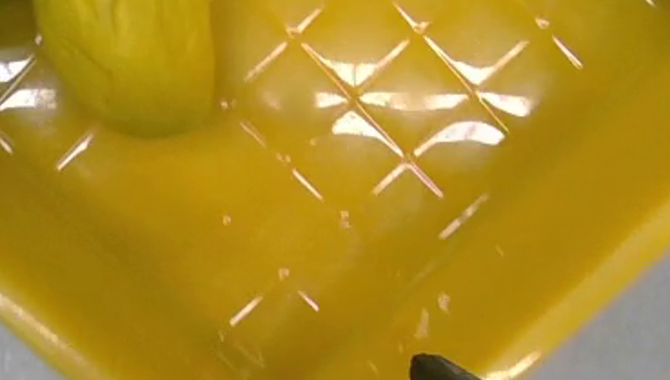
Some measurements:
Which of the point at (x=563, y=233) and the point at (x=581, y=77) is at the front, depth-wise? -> The point at (x=563, y=233)
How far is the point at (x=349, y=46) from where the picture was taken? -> 24.3 cm
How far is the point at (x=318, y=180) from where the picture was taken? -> 25.0 cm
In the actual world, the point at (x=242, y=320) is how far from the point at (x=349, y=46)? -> 9.3 cm
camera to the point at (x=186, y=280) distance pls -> 24.8 cm
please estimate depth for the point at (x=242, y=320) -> 25.4 cm
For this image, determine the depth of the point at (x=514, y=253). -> 23.3 cm
